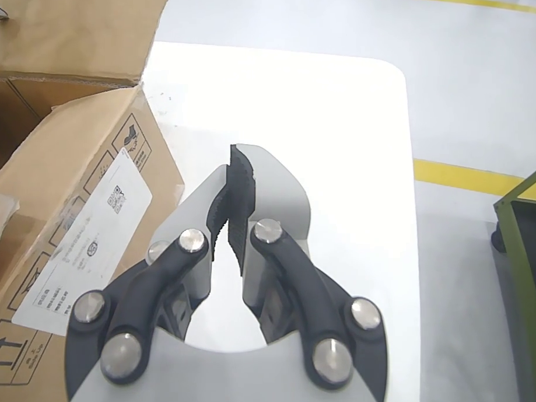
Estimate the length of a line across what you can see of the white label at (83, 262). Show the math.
Real size: about 13.4 cm
Edges: (40, 330), (140, 175)
Apparent size = sqrt((140 - 40)^2 + (330 - 175)^2) = 184 px
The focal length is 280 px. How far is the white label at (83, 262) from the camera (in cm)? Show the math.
Distance = focal length * real size / apparent size = 280 * 13.4 / 184 = 20.4 cm
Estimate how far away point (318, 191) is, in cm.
33.9
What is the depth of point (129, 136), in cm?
23.4
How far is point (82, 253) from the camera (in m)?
0.20
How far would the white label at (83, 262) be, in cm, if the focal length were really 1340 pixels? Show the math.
Distance = focal length * real size / apparent size = 1340 * 13.4 / 184 = 97.6 cm
